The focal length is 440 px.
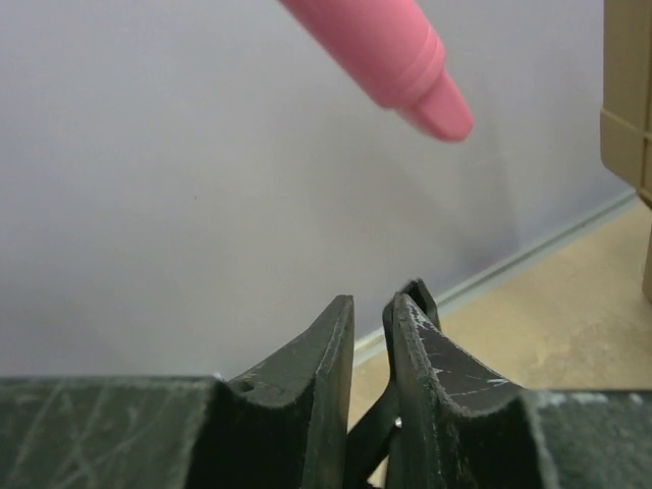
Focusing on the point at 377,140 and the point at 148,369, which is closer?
the point at 377,140

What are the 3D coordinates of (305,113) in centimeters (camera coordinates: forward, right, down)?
(41.1, -1.8, -12.0)

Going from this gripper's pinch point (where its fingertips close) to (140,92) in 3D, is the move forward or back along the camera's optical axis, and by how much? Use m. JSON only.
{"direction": "forward", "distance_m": 0.215}

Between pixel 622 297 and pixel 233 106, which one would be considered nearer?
pixel 233 106

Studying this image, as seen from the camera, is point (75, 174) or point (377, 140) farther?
point (377, 140)

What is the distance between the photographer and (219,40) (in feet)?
1.19

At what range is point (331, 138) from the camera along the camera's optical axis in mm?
432

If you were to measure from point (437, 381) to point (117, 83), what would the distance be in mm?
362

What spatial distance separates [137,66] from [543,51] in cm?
39.9

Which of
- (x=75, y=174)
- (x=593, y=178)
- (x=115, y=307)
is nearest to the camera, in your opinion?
(x=75, y=174)

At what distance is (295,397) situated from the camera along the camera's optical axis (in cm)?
6.5

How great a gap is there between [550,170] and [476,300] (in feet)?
0.66

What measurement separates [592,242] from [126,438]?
0.60 metres

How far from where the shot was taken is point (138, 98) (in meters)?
0.36

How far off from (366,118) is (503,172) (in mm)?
202

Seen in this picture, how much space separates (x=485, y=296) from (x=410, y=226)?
0.12 metres

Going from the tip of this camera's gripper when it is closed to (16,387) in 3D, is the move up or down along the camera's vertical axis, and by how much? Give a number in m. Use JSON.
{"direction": "up", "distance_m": 0.017}

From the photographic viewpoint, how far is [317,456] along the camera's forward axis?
2.48 inches

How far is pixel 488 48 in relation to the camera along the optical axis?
43.6 centimetres

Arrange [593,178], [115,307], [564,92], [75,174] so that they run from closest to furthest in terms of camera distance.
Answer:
[75,174], [115,307], [564,92], [593,178]

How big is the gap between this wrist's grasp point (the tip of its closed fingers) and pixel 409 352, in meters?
0.05

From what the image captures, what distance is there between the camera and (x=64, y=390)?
1.42 inches

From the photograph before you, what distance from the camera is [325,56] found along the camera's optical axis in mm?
393

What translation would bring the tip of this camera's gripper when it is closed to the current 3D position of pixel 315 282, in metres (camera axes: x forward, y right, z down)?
(0.362, -0.025, 0.015)

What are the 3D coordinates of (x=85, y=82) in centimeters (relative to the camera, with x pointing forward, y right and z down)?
(34.8, -17.7, -12.0)

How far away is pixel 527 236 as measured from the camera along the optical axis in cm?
59.0

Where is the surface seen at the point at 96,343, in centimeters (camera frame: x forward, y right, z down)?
(46.1, -22.5, 9.8)
